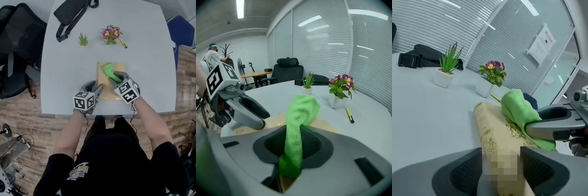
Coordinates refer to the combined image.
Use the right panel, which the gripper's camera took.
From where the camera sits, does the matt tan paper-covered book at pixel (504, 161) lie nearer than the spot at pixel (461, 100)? yes
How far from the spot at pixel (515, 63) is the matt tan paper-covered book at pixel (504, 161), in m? About 1.016 metres, straight-line.
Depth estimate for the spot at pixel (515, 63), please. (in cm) About 93.5 centimetres from the camera.
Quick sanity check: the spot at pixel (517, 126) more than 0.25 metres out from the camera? no
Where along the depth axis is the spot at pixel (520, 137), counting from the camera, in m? It's 0.132 metres away.
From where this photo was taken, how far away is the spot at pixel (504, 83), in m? I'd estimate 1.023 metres.
